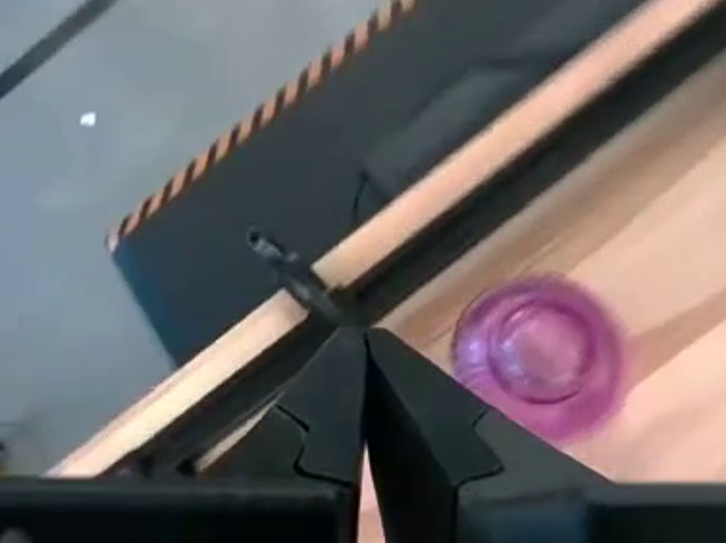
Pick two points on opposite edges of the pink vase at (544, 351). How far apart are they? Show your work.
True size ~ 5.7 cm
Edges: (471, 303), (619, 401)
Size in the image = sqrt((619 - 471)**2 + (401 - 303)**2) = 178 px
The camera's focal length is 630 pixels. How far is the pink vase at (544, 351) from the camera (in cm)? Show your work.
Depth = focal length * true size / size in the image = 630 * 5.7 / 178 = 20.2 cm
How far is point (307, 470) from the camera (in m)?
0.060
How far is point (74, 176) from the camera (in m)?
1.475
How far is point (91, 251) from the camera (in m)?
1.404
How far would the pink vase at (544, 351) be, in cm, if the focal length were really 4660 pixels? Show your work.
Depth = focal length * true size / size in the image = 4660 * 5.7 / 178 = 149.2 cm
